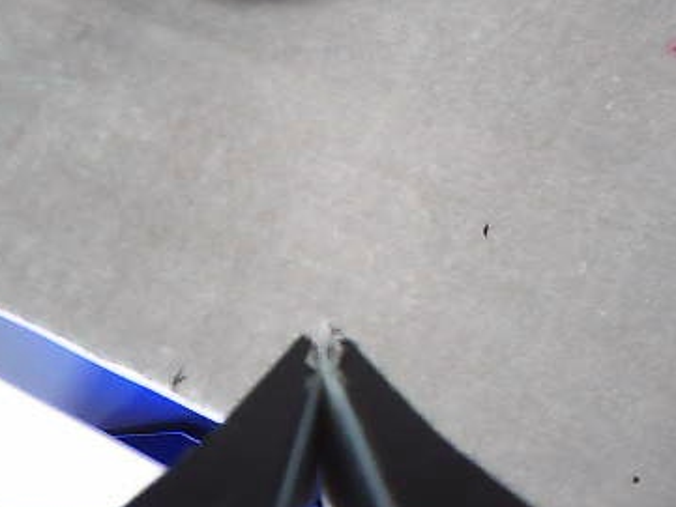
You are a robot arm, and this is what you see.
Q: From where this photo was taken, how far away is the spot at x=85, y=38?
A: 18.5 in
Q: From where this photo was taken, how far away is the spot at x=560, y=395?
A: 14.7 in
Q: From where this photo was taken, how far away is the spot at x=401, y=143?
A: 16.6 in
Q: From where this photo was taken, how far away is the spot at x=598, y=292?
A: 15.2 in
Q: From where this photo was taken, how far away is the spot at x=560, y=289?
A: 15.3 in
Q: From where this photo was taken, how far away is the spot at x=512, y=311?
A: 15.3 in
